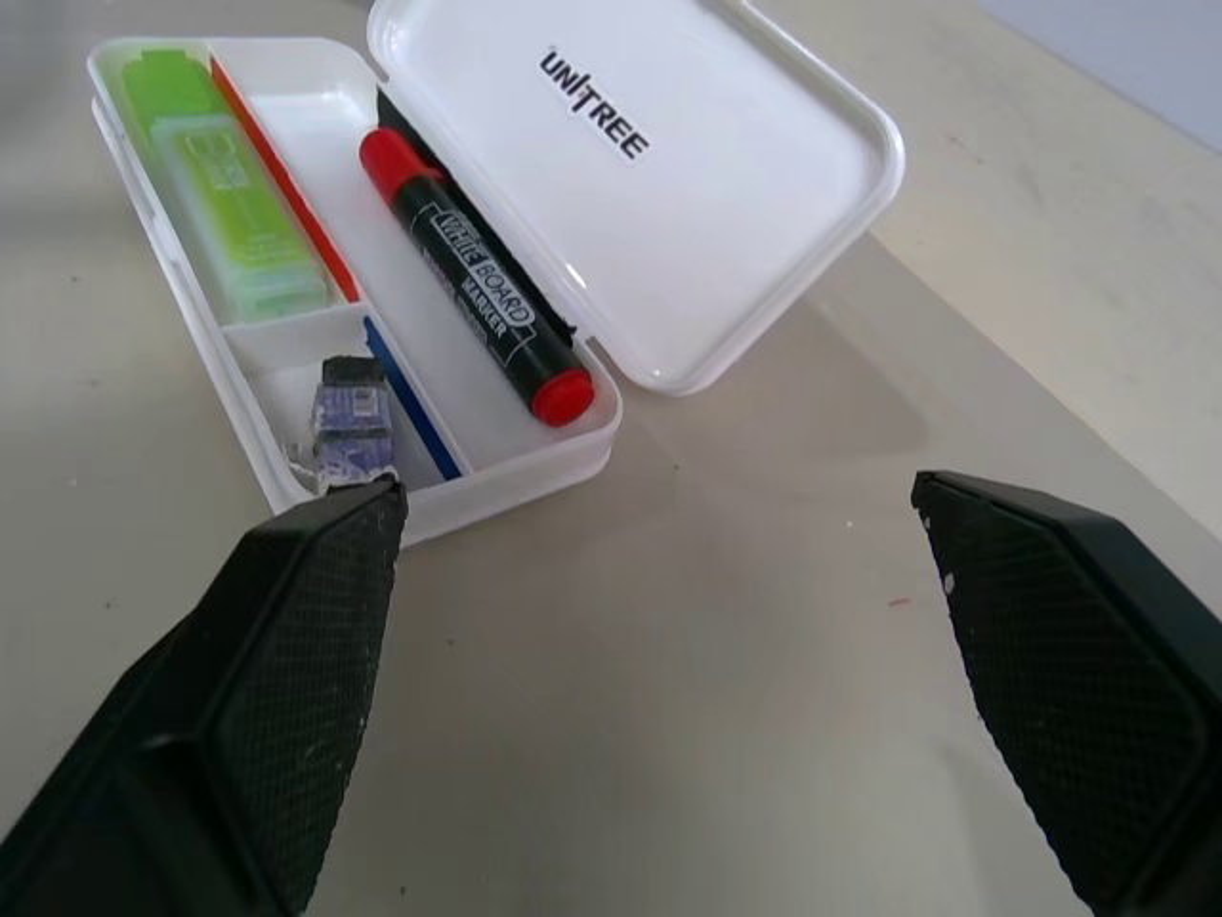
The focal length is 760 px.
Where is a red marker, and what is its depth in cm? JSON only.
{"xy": [548, 377], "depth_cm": 18.5}
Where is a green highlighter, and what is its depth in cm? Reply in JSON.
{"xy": [264, 268], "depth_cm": 18.8}
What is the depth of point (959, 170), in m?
0.372
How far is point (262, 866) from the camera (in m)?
0.062
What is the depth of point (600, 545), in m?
0.178
